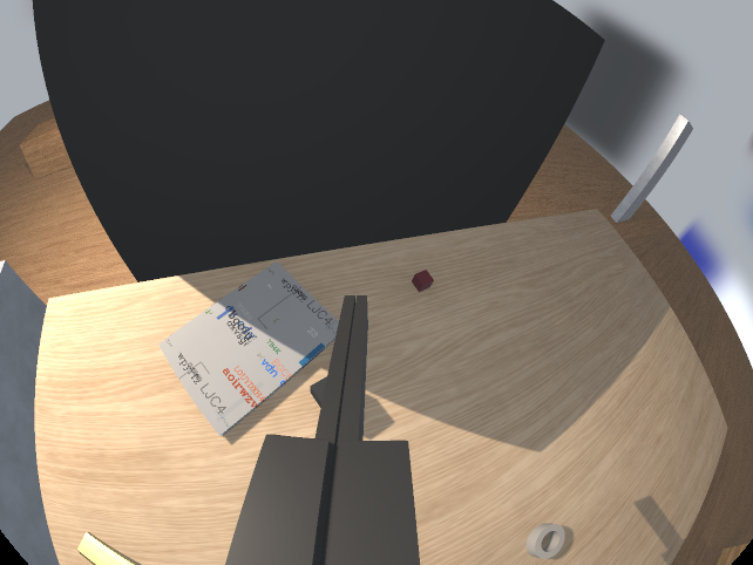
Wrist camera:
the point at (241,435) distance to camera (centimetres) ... 26.0
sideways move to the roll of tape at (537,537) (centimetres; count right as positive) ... +20.6
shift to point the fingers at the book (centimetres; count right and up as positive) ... [-14.9, -14.7]
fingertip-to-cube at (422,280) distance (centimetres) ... 31.0
